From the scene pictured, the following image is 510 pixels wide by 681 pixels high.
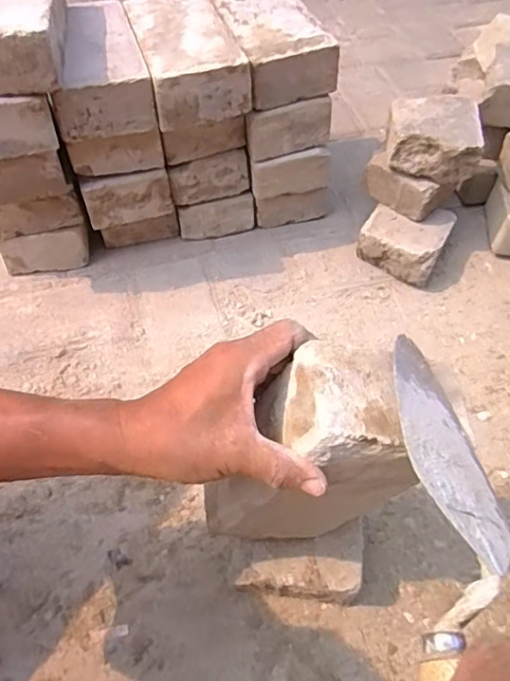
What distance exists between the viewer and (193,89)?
0.566 m

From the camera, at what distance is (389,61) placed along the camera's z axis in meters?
1.026

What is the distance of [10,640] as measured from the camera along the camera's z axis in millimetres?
489

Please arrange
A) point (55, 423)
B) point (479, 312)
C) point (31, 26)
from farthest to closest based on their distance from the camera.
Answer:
point (479, 312)
point (31, 26)
point (55, 423)

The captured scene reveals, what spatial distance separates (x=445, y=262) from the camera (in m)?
0.744

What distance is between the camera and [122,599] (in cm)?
50.8

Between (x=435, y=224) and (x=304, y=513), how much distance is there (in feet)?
1.491

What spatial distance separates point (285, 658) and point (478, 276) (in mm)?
521

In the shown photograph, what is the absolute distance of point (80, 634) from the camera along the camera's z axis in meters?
0.491

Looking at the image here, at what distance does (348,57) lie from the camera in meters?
1.020

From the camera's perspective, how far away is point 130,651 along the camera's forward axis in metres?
0.484

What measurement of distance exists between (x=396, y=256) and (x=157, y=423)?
19.00 inches

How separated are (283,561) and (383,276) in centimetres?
40.7

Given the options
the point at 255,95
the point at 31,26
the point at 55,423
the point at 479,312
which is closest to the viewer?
the point at 55,423

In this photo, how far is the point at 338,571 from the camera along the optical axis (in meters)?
0.465

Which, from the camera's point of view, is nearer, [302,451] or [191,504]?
[302,451]

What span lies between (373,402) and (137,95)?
1.396ft

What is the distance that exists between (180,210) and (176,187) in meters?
0.037

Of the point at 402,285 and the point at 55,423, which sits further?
the point at 402,285

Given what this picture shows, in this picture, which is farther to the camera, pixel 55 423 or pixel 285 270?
pixel 285 270

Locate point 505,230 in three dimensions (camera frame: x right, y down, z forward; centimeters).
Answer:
(33.1, -14.6, 71.2)

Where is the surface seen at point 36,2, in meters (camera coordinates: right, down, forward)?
(-0.206, -0.319, 0.506)

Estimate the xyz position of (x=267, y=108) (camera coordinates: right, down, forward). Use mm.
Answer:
(15, -269, 625)
